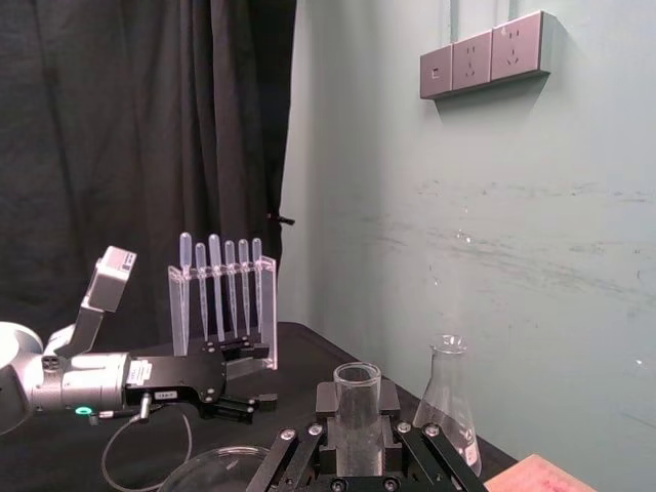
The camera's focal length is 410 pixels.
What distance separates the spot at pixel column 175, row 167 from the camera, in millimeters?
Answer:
Estimated at 1107 millimeters.
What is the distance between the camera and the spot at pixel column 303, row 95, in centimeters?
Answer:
135 centimeters, roughly.
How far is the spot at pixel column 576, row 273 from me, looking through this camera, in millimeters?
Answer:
The camera is 652 millimeters from the spot at pixel column 576, row 273.
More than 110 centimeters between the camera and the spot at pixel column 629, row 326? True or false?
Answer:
false
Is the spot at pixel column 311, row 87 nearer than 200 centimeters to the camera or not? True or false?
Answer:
true
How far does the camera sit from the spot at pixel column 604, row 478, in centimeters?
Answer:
65 centimeters, roughly.
